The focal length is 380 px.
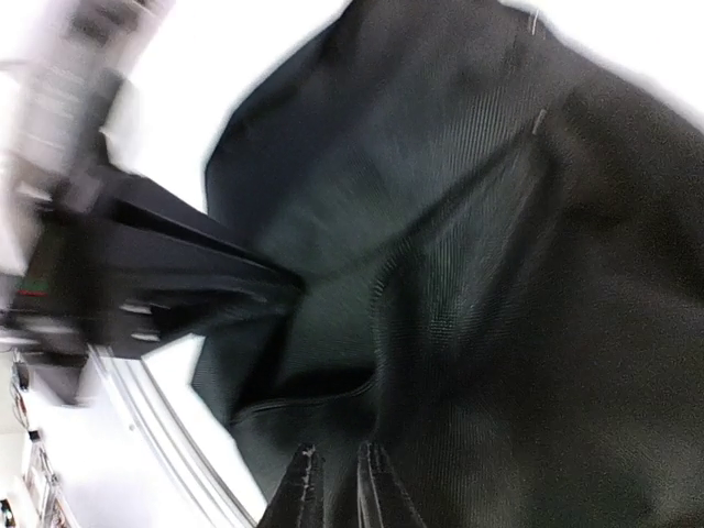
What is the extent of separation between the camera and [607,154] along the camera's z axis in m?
0.184

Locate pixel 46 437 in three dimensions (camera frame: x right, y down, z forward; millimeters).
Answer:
(-642, 372, 584)

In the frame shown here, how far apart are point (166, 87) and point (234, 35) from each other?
0.137 m

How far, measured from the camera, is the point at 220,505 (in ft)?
1.092

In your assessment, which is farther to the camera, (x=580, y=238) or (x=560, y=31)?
(x=560, y=31)

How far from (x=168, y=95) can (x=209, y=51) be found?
0.287 feet

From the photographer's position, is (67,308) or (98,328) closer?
(67,308)

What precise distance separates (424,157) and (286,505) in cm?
21.0

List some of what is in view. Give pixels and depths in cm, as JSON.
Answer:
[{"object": "student bag", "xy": [529, 286], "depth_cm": 18.8}]

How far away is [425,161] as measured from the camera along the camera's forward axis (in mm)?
228

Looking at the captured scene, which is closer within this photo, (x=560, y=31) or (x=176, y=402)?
(x=560, y=31)

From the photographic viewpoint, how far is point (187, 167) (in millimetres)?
413

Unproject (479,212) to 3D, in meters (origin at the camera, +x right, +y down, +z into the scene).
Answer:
(0.076, -0.029, 0.204)

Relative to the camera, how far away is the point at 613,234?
0.175m

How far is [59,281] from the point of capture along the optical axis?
94 mm

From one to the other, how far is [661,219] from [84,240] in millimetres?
272

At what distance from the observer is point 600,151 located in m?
0.186

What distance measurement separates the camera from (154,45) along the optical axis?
1.685ft
